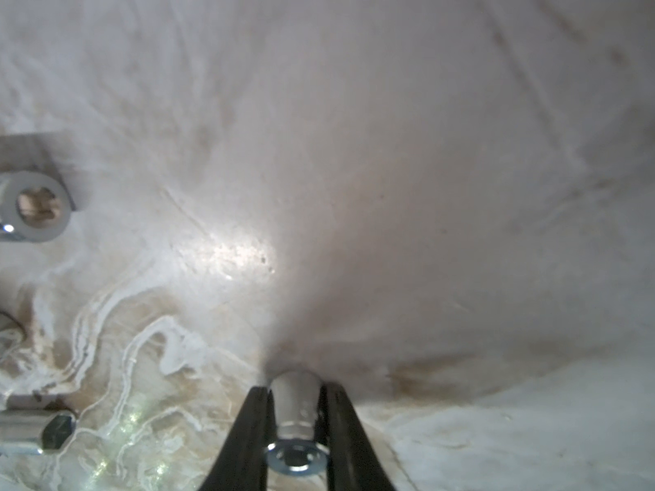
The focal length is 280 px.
Estimate depth: the socket at column 296, row 419. Give it in cm.
=> 7.9
whats closer to the camera the counter at column 421, row 170 or pixel column 181, row 434
=> counter at column 421, row 170
Estimate how far from the lens pixel column 464, row 368 is. Give it in cm.
=> 8.6
quick q: pixel column 501, row 348 under 11 centimetres from the cam? (Y/N)
=> Y
From the camera, how far is pixel column 595, row 260 in cm?
=> 6.7
Find the distance between pixel column 618, row 406 and the camera. Give it in cm.
=> 8.7
camera to pixel column 606, row 90 distance pls
Give it in cm.
=> 5.3
